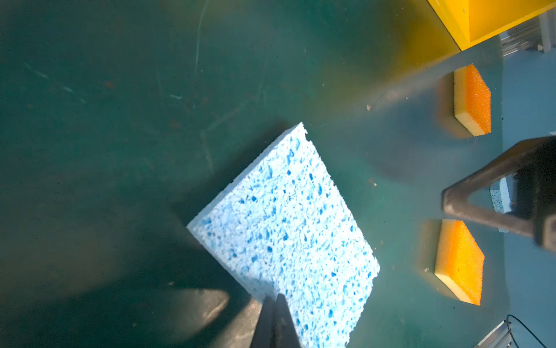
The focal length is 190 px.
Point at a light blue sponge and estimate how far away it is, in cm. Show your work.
Pixel: (286, 225)
Edge pixels: (254, 297), (347, 208)
Apparent size = √((347 − 254)² + (297 − 208)²) = 129 px
True size ≈ 6.8 cm
Depth = focal length × true size ÷ apparent size = 190 × 6.8 ÷ 129 = 10.0 cm
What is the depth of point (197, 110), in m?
0.091
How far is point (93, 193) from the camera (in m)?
0.070
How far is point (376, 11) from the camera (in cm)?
17.8
